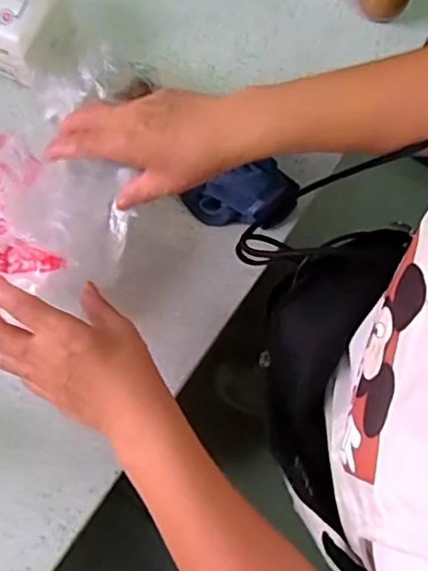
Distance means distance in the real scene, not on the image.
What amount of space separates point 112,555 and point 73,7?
590mm

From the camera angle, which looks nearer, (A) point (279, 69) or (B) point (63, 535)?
(B) point (63, 535)

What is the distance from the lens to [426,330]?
0.276 metres

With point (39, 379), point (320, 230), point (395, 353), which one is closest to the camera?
point (395, 353)

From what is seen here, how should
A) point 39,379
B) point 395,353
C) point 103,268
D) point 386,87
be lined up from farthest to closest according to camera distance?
1. point 103,268
2. point 39,379
3. point 386,87
4. point 395,353

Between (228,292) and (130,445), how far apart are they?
8.58 inches

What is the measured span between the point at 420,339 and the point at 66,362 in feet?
0.752

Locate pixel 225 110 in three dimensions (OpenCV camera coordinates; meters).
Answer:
(0.007, -0.121, 0.391)

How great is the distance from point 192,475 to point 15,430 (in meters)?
0.244

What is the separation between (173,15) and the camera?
602 millimetres

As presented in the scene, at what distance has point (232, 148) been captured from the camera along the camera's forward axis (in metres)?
0.386

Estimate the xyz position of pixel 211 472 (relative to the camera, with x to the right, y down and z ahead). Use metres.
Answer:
(-0.003, 0.114, 0.374)

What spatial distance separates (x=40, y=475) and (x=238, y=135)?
360mm

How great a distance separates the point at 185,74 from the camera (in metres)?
0.600

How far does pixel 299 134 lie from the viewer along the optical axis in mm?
380

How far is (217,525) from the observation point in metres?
0.352

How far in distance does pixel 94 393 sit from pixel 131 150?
168 mm

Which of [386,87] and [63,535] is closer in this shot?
[386,87]

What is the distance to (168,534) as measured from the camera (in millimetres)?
377

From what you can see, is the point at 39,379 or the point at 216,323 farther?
the point at 216,323

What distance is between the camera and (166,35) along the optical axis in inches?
23.58

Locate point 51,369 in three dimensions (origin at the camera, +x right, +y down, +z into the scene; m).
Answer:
(-0.112, 0.056, 0.400)

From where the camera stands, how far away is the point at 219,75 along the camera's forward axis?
60.1 cm
